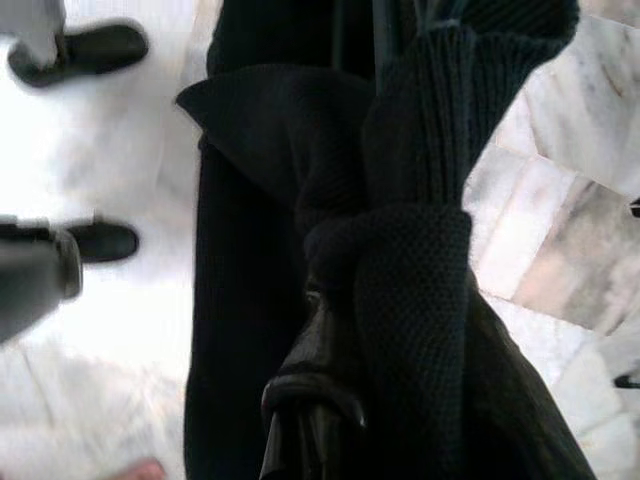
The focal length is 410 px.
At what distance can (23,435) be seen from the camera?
648 mm

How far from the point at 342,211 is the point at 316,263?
0.012 meters

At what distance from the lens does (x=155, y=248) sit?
2.202 ft

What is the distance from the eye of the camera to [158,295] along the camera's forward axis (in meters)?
0.680

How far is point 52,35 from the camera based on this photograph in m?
0.465

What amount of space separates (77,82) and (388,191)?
0.717 meters

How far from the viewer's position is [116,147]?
0.642 m

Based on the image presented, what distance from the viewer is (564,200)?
2.894ft

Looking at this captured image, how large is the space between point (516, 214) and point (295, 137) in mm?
875

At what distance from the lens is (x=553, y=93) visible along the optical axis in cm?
85.6

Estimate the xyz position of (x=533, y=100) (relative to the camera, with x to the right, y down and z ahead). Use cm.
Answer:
(45.0, -28.5, 84.5)

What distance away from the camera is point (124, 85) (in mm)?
636

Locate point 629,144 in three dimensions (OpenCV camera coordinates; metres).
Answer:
(0.705, -0.207, 0.913)

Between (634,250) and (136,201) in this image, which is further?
(634,250)

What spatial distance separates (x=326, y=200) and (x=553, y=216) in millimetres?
952

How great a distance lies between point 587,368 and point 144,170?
1046 mm

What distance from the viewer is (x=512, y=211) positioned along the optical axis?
2.796 ft

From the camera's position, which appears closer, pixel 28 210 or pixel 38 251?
pixel 38 251

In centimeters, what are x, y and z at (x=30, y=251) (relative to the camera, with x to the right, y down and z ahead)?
(-23.1, 1.3, 31.7)

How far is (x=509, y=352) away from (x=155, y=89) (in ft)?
2.322

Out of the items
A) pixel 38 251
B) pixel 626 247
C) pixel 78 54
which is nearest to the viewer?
pixel 38 251

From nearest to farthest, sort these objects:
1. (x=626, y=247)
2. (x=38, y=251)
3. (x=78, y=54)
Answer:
(x=38, y=251) → (x=78, y=54) → (x=626, y=247)

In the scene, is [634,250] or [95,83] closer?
[95,83]
